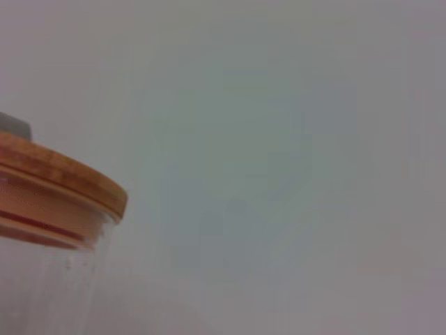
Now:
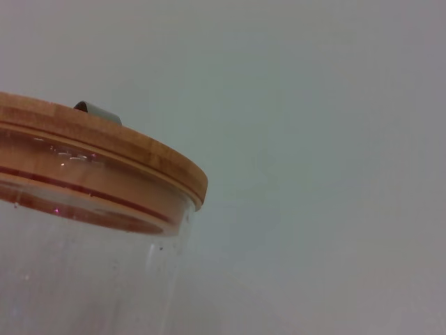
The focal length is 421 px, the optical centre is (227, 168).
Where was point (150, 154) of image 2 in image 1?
[50, 167]
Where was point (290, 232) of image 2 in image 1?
[223, 244]
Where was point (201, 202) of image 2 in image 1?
[119, 217]
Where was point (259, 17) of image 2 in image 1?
[196, 24]
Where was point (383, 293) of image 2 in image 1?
[313, 304]
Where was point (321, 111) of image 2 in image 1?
[256, 121]
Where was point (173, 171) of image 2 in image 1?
[79, 185]
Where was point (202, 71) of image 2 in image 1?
[137, 77]
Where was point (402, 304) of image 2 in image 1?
[331, 315]
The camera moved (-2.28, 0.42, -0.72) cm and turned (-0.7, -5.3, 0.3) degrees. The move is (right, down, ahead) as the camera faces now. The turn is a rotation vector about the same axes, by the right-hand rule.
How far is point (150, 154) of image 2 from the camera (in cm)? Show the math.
Match in image 1: (50, 167)
Lens distortion: small
Corrected for the turn = (50, 167) rotated by (0.7, 5.3, -0.3) degrees = (94, 163)
Disparity in x = 94 - 150 = -56 px
Pixels from centre = 94 - 227 = -133 px
Depth = (focal length × move right - pixels from centre × move ahead) / disparity = (421 × (-2.28) - (-133) × (-0.72)) / (-56) = (-959.88 - 95.76) / (-56) = -1055.64 / (-56) = 18.9 cm
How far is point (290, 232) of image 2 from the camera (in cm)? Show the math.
Match in image 1: (223, 244)
Lens distortion: small
Corrected for the turn = (223, 244) rotated by (0.7, 5.3, -0.3) degrees = (262, 239)
Disparity in x = 262 - 290 = -28 px
Pixels from centre = 262 - 227 = 35 px
Depth = (focal length × move right - pixels from centre × move ahead) / disparity = (421 × (-2.28) - 35 × (-0.72)) / (-28) = (-959.88 - (-25.2)) / (-28) = -934.68 / (-28) = 33.4 cm
